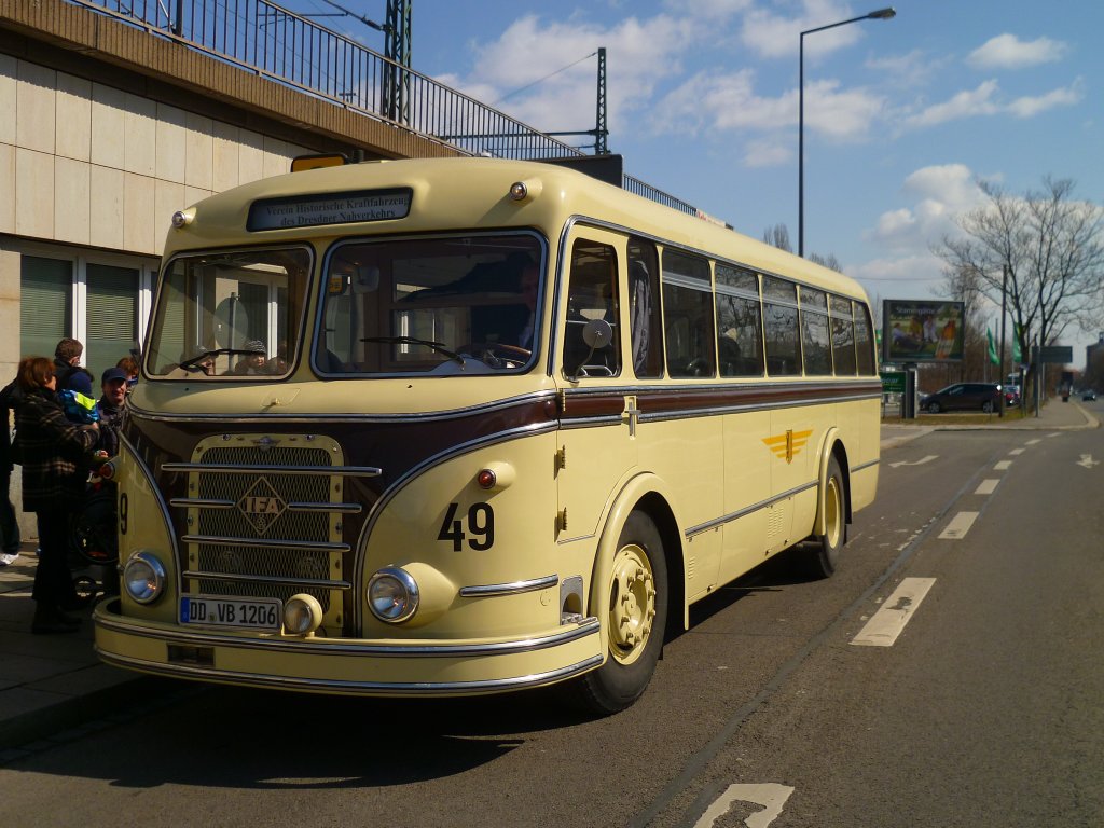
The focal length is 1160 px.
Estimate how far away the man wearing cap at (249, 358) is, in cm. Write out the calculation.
Opposite edges: (250, 339), (250, 375)
Physical span: about 18.1 cm
Span in the image = 375 - 339 = 36 px
Distance from the camera = focal length * physical span / span in the image = 1160 * 18.1 / 36 = 583.2 cm
